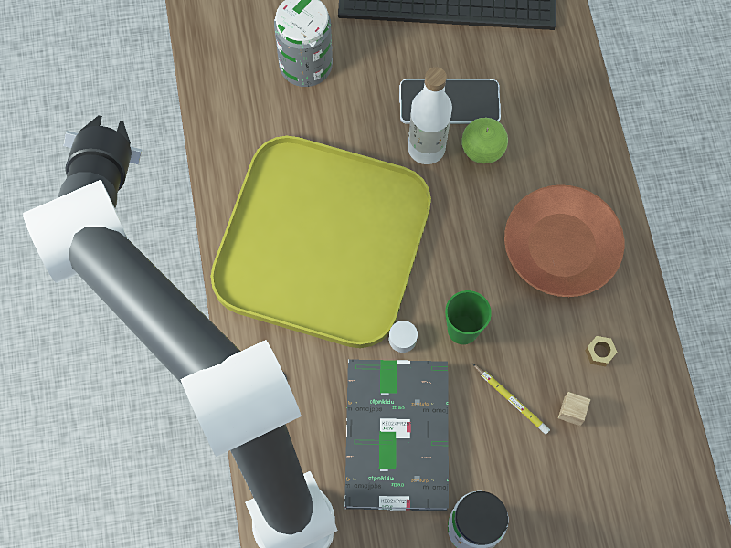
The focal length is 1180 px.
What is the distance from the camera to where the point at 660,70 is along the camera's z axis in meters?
2.953

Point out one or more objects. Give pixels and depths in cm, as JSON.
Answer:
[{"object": "jar", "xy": [303, 41], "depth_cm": 178.3}, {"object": "block", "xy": [574, 408], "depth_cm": 170.8}]

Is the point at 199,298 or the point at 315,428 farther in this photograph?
the point at 199,298

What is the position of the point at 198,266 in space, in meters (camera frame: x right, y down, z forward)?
(-0.391, -0.018, 2.774)

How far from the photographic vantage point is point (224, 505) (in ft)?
8.500

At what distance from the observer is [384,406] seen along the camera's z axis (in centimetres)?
171.6

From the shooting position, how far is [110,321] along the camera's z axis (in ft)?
8.947

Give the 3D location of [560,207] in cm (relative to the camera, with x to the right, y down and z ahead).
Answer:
(30.4, -10.3, 184.2)

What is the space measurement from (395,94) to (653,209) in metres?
1.127

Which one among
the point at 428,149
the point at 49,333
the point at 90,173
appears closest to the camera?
the point at 90,173

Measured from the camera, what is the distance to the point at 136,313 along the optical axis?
4.151ft

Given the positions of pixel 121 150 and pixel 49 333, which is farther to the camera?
pixel 49 333

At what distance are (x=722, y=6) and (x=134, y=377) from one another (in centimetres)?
173.2

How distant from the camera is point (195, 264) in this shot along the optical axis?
277.5 centimetres

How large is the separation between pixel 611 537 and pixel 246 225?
71.5cm

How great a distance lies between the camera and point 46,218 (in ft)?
4.362

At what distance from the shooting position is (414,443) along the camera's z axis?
5.575 ft

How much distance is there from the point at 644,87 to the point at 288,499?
1851 mm
